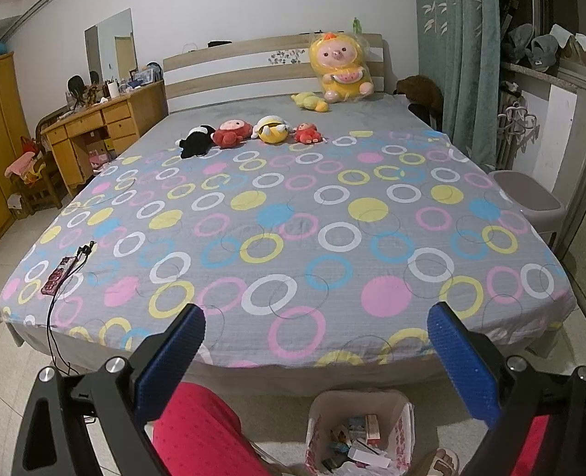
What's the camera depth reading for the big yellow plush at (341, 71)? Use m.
1.603 metres.
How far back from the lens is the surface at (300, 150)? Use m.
1.111 metres.
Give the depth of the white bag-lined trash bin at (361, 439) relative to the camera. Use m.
0.604 metres.
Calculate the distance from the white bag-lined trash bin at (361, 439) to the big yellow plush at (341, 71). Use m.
1.921 metres.
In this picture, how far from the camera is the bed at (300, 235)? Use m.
0.694 metres.
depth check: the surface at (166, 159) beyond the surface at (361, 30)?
Nope.
